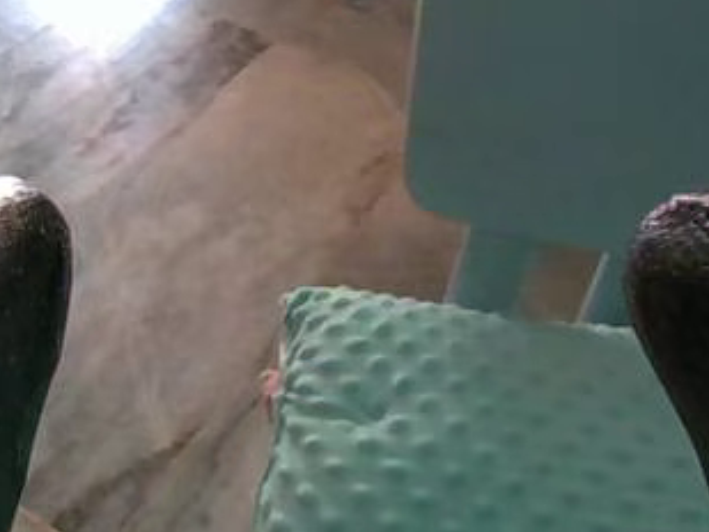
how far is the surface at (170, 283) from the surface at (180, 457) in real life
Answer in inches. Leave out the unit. 9.8
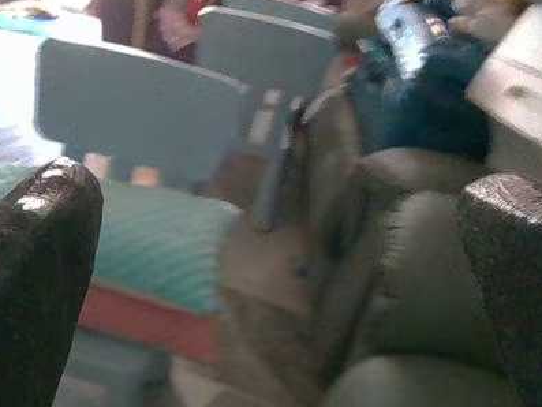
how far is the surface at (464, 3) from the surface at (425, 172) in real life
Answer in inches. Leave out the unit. 19.7
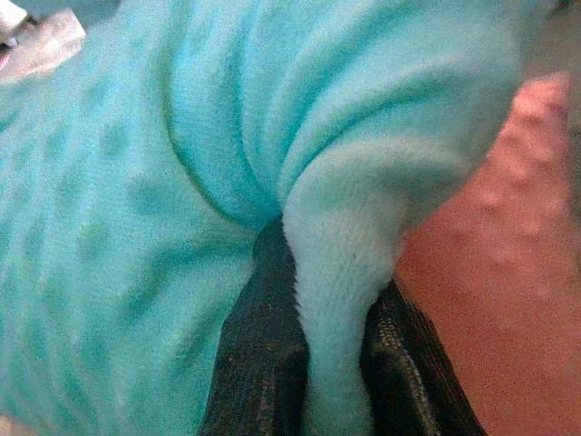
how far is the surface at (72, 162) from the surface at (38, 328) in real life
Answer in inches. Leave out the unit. 1.9
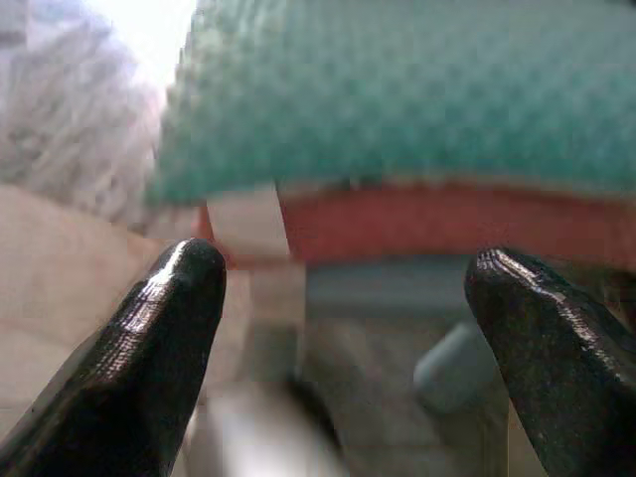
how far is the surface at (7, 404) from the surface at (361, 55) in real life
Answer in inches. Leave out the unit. 25.5
